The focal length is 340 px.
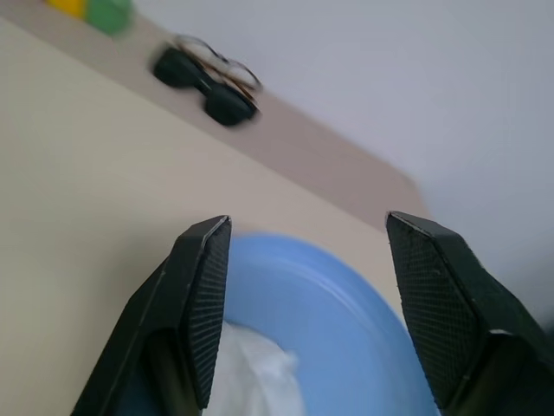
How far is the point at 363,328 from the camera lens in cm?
26.1

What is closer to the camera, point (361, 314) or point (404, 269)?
point (404, 269)

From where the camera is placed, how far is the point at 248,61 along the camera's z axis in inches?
20.65

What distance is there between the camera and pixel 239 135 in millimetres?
417

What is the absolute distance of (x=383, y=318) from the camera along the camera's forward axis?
0.265m

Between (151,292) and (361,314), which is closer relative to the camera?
(151,292)

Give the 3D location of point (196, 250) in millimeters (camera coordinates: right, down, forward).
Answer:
(-17, 9, 74)

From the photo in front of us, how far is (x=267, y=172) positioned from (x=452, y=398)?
0.331m

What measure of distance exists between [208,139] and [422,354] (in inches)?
13.17

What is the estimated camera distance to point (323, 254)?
27.8 centimetres

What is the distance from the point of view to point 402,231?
9.2 cm

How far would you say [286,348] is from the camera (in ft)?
0.732

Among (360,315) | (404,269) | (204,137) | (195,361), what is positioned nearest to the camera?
(195,361)

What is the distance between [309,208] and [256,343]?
0.634ft

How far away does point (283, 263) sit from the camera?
26.5 centimetres

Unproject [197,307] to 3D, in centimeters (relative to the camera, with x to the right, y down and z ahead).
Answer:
(-1.5, 1.9, 6.6)

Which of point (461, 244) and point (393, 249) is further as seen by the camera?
point (393, 249)

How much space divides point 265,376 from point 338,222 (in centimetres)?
22.2

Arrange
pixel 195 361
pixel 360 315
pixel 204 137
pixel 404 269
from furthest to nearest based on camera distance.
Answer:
pixel 204 137
pixel 360 315
pixel 404 269
pixel 195 361

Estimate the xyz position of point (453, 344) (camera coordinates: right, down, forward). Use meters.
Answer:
(0.034, 0.026, 0.065)

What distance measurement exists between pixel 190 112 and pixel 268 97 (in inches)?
7.12

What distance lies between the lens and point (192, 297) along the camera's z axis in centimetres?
6.5

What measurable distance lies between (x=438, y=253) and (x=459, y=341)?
0.018 m
